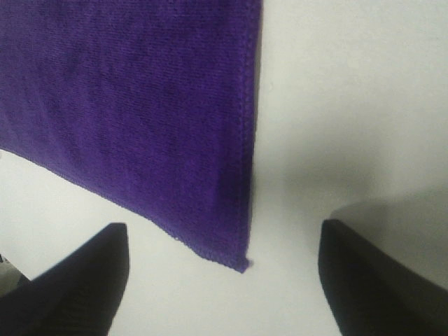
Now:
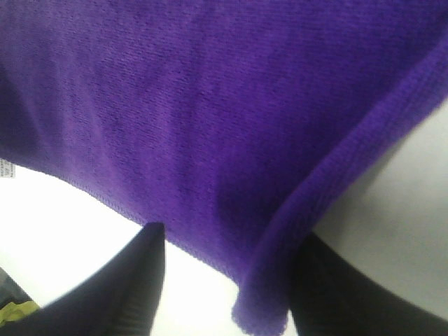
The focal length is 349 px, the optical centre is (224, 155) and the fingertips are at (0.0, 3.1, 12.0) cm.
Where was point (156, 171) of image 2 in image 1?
[85, 140]
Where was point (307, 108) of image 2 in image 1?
[162, 76]
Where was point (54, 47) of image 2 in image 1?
[9, 51]
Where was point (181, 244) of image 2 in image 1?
[107, 195]
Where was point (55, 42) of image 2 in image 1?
[9, 47]
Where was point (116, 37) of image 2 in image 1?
[47, 38]
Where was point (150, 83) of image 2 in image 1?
[71, 71]
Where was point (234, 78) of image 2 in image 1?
[119, 60]
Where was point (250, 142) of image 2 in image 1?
[136, 107]
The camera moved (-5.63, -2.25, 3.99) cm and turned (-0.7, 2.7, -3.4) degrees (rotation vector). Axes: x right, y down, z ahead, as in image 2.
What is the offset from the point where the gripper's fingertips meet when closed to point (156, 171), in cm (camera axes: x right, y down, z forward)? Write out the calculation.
Same point in image 1: (85, 140)
Lens distortion: small
Without the rotation = (85, 140) rotated by (0.7, -2.7, 3.4) degrees = (67, 126)
Disparity in x = 67 − 156 = -89 px
Pixels from centre = 67 − 224 = -157 px
Depth = (focal length × move right − pixels from centre × move ahead) / disparity = (349 × (-5.63) − (-157) × 3.99) / (-89) = (-1964.87 − (-626.43)) / (-89) = -1338.44 / (-89) = 15.0 cm
Right of the camera = (x − centre x) × depth / focal length = (156 − 224) × 15.0 / 349 = -2.9 cm
Down from the camera = (y − centre y) × depth / focal length = (171 − 155) × 15.0 / 349 = 0.7 cm
Offset = (right, down, depth) − fingertips = (-2.9, 0.7, 15.0) − (0.0, 3.1, 12.0) = (-2.9, -2.4, 3.0) cm
Is that point where the fingertips would close? no
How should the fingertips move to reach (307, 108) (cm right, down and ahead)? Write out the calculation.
Same point in image 1: (162, 76)
Lens distortion: small
Without the rotation = (162, 76) rotated by (0.7, -2.7, 3.4) degrees = (150, 67)
Disparity in x = 150 − 307 = -157 px
Pixels from centre = 150 − 224 = -74 px
Depth = (focal length × move right − pixels from centre × move ahead) / disparity = (349 × (-5.63) − (-74) × 3.99) / (-157) = (-1964.87 − (-295.26)) / (-157) = -1669.61 / (-157) = 10.6 cm
Right of the camera = (x − centre x) × depth / focal length = (307 − 224) × 10.6 / 349 = 2.5 cm
Down from the camera = (y − centre y) × depth / focal length = (108 − 155) × 10.6 / 349 = -1.4 cm
Offset = (right, down, depth) − fingertips = (2.5, -1.4, 10.6) − (0.0, 3.1, 12.0) = (2.5, -4.5, -1.4) cm
Is that point where the fingertips would close? no
